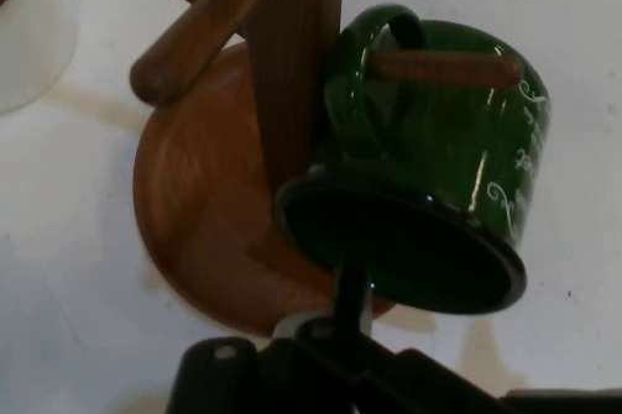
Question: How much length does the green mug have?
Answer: Measured end to end, the green mug is approximately 110 mm.

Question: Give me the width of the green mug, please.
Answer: The span of the green mug from edge to edge is 74 mm.

